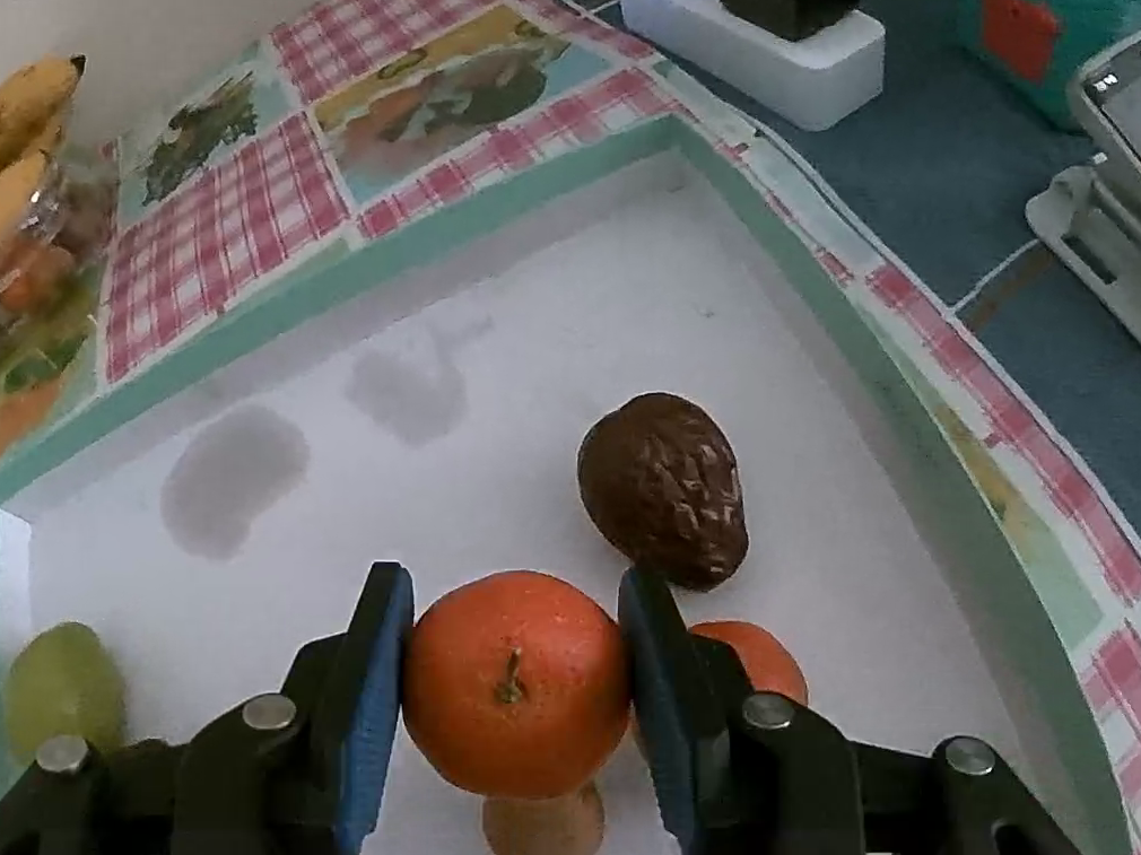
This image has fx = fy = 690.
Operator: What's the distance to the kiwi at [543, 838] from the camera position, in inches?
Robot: Its depth is about 4.7 in.
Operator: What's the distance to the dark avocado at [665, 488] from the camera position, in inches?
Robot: Its depth is about 5.6 in.
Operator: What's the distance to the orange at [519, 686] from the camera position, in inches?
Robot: Its depth is about 3.7 in.
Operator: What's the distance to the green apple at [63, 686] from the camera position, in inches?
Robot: Its depth is about 6.4 in.
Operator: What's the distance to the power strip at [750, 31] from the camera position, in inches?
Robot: Its depth is about 8.5 in.
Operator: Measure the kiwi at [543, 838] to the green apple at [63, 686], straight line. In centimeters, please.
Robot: Around 14.4 cm.
